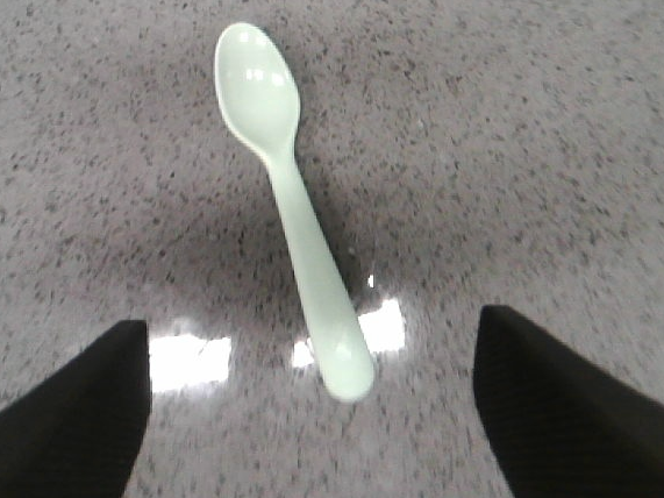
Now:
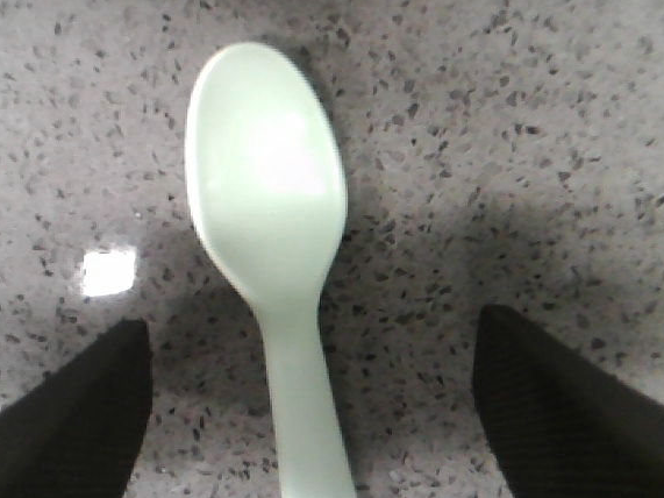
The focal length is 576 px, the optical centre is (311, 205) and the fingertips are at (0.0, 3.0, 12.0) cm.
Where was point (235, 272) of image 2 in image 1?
[241, 131]
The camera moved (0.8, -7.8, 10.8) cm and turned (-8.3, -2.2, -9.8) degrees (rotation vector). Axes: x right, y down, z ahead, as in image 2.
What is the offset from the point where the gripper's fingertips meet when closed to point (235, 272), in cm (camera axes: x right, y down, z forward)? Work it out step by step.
Same point in image 1: (241, 131)
Lens distortion: small
With the camera's turn undone = (241, 131) rotated by (8.3, 2.2, 9.8) degrees = (283, 35)
Parallax in y = 35 - 272 = -237 px
Pixels from centre = 35 - 205 = -170 px
Depth = (focal length * move down - pixels from centre * move ahead) / parallax = (576 * (-7.8) - (-170) * 10.8) / (-237) = (-4492.8 - (-1836)) / (-237) = -2656.8 / (-237) = 11.2 cm
Right of the camera = (x - centre x) * depth / focal length = (235 - 311) * 11.2 / 576 = -1.5 cm
Down from the camera = (y - centre y) * depth / focal length = (272 - 205) * 11.2 / 576 = 1.3 cm
Offset = (right, down, depth) - fingertips = (-1.5, 1.3, 11.2) - (0.0, 3.0, 12.0) = (-1.5, -1.7, -0.8) cm
Would the fingertips close on that exact spot? no
